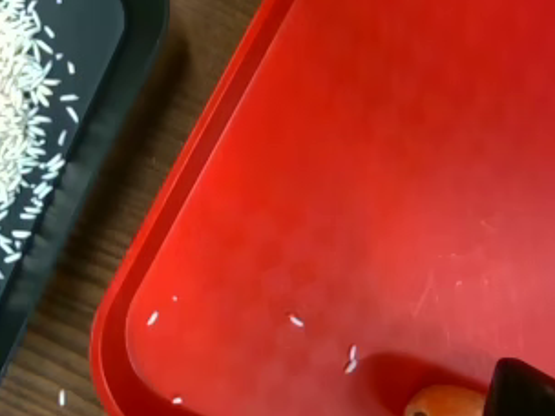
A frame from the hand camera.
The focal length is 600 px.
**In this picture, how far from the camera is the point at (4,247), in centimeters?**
21.0 centimeters

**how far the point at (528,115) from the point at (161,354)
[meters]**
0.188 meters

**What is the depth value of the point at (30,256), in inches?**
8.4 inches

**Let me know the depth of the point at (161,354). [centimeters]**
23.7 centimeters

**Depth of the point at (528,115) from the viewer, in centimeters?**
27.3 centimeters

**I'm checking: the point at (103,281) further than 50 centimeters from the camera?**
no

